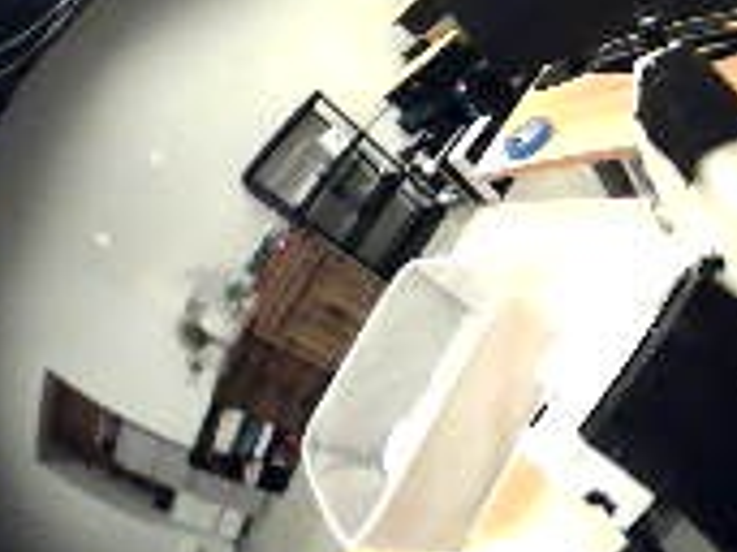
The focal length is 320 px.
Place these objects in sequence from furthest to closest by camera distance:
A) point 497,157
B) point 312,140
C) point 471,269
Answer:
point 312,140 → point 497,157 → point 471,269

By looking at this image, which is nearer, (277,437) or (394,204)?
(277,437)

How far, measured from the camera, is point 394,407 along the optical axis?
1.758 feet

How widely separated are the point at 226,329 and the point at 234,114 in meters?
1.613

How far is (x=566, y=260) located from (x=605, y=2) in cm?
45.6

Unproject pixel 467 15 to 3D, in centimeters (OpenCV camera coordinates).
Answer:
(16.6, -57.7, 58.4)

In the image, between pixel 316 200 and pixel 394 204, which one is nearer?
pixel 316 200

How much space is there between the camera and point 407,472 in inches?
11.31

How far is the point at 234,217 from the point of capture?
2555mm

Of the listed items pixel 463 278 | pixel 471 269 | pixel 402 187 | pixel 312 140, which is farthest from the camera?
pixel 402 187

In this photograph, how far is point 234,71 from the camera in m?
2.439

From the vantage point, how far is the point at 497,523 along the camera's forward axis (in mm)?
311

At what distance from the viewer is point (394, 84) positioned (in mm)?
2395

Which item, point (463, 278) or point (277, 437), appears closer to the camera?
point (463, 278)

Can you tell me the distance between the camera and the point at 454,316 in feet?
1.812

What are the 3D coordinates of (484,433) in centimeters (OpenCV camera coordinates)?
(11.7, 17.4, 32.0)

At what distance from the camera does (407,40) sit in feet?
9.322

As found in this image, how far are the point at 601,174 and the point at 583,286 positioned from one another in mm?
711

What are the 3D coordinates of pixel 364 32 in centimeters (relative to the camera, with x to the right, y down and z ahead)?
(-20.9, -223.9, 271.5)

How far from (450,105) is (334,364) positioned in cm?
219.9

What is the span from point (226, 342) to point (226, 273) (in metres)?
0.506

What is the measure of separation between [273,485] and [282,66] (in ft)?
11.127

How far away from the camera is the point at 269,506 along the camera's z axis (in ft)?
8.489
